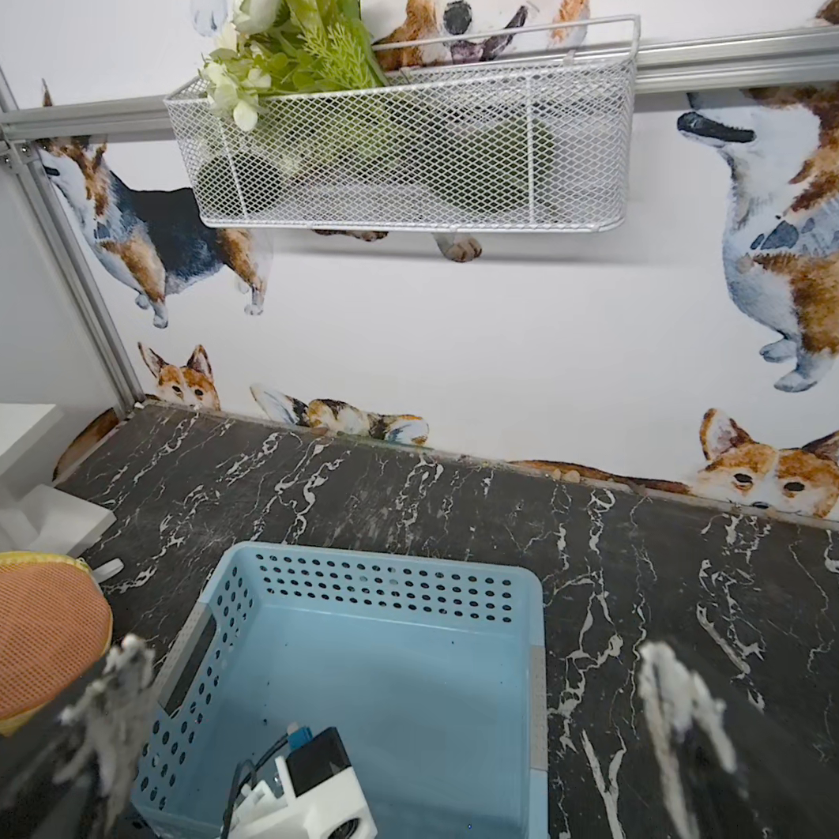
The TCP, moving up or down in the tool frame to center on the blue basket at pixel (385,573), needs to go 292 millimeters down.
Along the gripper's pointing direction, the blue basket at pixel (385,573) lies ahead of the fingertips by 305 millimeters.
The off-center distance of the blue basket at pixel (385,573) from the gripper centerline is 16 millimeters left.
